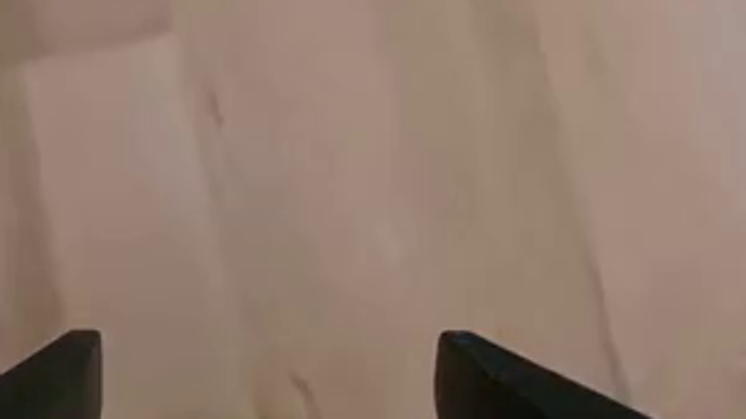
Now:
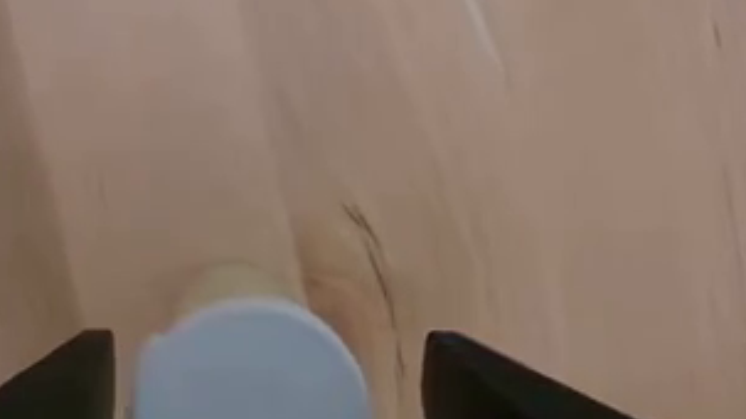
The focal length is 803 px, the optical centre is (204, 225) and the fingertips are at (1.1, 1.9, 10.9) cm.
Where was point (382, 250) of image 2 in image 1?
[320, 411]
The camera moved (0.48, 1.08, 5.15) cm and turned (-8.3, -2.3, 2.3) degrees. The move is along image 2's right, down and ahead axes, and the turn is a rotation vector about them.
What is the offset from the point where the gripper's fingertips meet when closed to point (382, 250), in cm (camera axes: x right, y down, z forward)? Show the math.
In image 1: (320, 411)
Lens distortion: small
Without the rotation = (320, 411) rotated by (8.3, 2.3, -2.3) degrees = (355, 287)
Disparity in y = 287 − 250 = 37 px
Pixels from centre = 287 − 225 = 62 px
Depth = (focal length × move down − pixels from centre × move ahead) ÷ disparity = (803 × 1.08 − 62 × 5.15) ÷ 37 = (867.24 − 319.3) ÷ 37 = 547.94 ÷ 37 = 14.8 cm
Right of the camera = (x − centre x) × depth ÷ focal length = (382 − 204) × 14.8 ÷ 803 = 3.3 cm
Down from the camera = (y − centre y) × depth ÷ focal length = (250 − 225) × 14.8 ÷ 803 = 0.5 cm
From the fingertips = (right, down, depth) − fingertips = (3.3, 0.5, 14.8) − (1.1, 1.9, 10.9) = (2.2, -1.4, 3.9) cm
Would closing now pinch that exact spot? no
